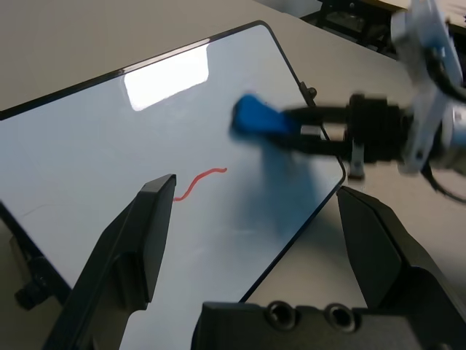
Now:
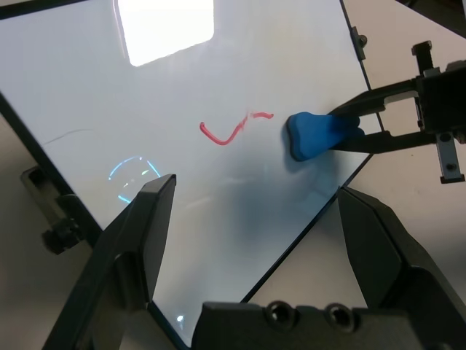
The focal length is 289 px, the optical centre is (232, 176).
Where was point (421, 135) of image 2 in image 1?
moved
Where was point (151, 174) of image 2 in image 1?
hidden
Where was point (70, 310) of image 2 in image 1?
on the gripper
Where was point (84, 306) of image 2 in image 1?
on the gripper
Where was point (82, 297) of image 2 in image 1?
on the gripper
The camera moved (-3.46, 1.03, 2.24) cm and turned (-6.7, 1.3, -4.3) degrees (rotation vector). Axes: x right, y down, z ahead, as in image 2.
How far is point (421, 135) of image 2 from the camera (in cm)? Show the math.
Match in image 1: it moved, so can't triangulate
Depth by eye: about 21.8 cm
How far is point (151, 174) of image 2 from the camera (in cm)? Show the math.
Match in image 1: hidden, so can't triangulate
Depth by eye: about 17.5 cm
